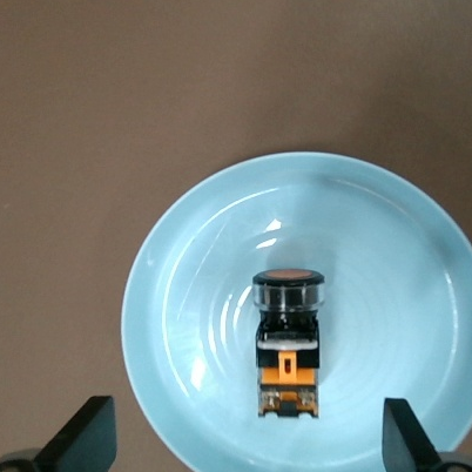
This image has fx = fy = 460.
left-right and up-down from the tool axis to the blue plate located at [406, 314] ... 7 centimetres right, then 2 centimetres up
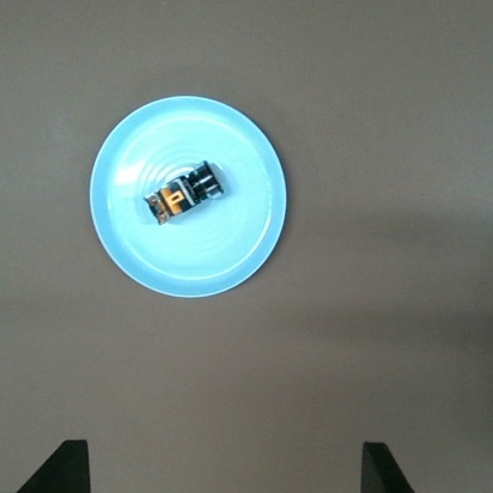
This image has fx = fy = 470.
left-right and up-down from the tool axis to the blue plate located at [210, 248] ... 3 centimetres left, then 8 centimetres up
